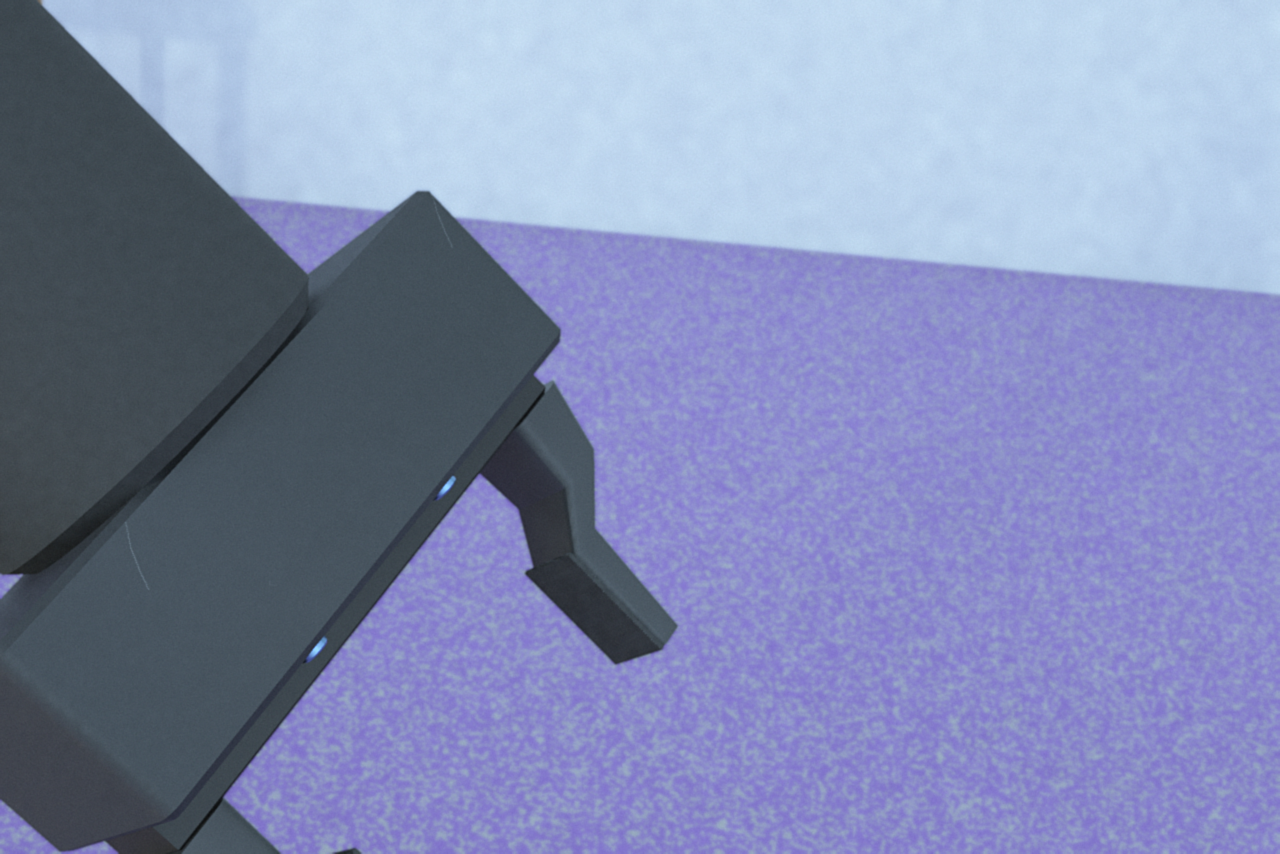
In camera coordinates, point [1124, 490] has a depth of 238 cm.
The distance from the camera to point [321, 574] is 29 cm.
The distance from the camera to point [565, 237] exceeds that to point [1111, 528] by 53 cm.
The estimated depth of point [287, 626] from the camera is 28 cm.
